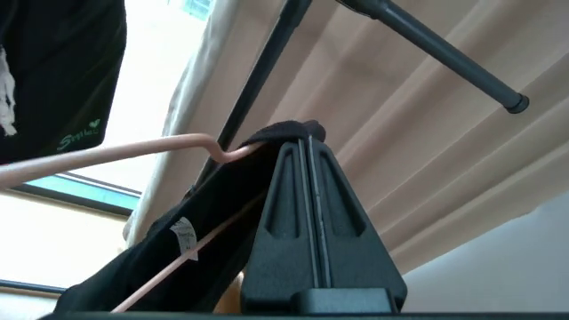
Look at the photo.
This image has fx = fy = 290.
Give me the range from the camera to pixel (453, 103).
Approx. 0.571 meters.
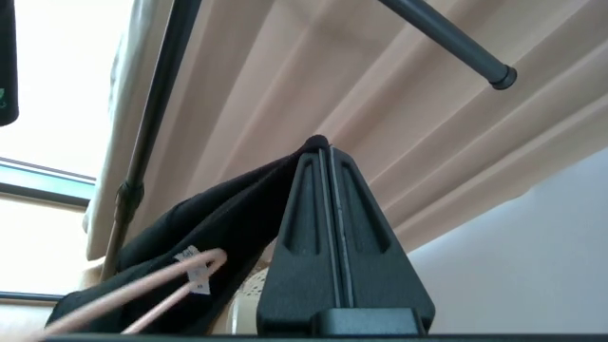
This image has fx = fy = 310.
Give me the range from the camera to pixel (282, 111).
Approx. 0.607 meters.
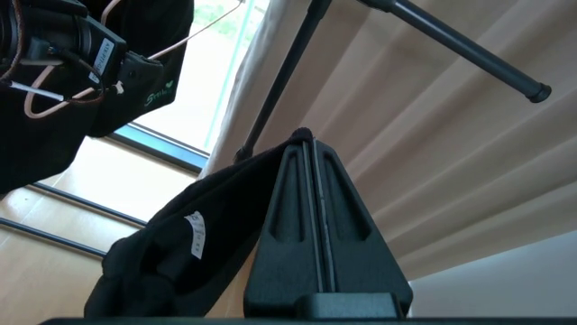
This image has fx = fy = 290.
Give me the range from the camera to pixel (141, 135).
Approx. 1.284 meters.
